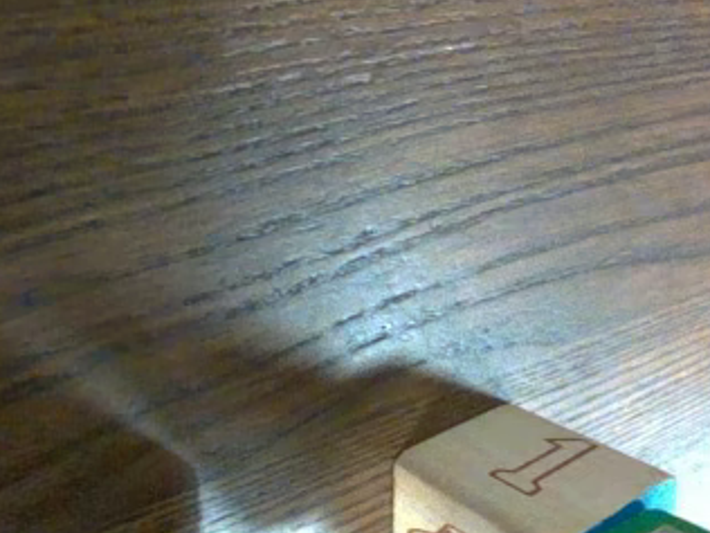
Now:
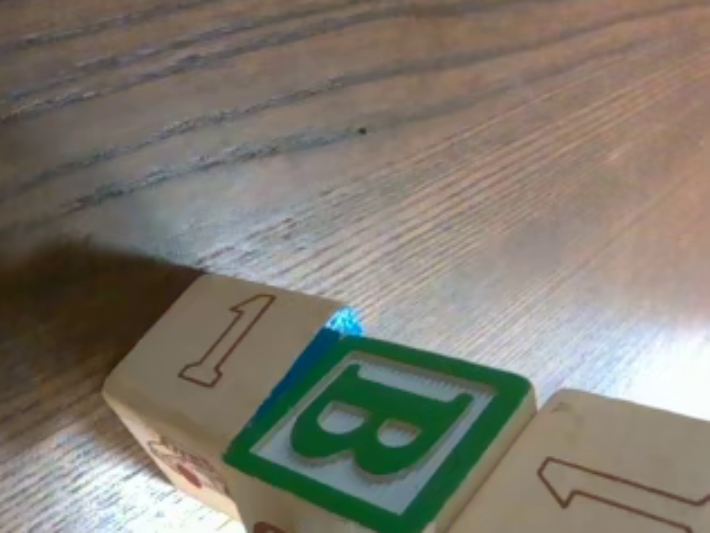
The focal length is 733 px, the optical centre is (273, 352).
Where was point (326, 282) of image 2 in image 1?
[660, 382]
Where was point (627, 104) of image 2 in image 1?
out of view
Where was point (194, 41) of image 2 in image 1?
[626, 157]
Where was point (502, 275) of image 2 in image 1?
out of view
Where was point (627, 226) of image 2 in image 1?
out of view
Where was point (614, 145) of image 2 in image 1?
out of view
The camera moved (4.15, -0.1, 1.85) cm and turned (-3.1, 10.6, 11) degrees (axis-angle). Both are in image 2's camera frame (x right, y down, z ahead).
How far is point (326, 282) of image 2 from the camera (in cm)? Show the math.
Same point in image 1: (660, 382)
Lens distortion: small
Corrected for the turn = (660, 382) rotated by (3.1, -10.6, -11) degrees = (497, 285)
Parallax in x = 497 - 326 = 171 px
Pixels from centre = 497 - 273 = 224 px
Depth = (focal length · move right - pixels from centre · move ahead) / parallax = (733 · 4.15 - 224 · 1.85) / 171 = (3041.95 - 414.4) / 171 = 2627.55 / 171 = 15.4 cm
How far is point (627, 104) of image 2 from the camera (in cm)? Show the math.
Same point in image 1: out of view, so can't triangulate
Estimated depth ≈ 25.2 cm
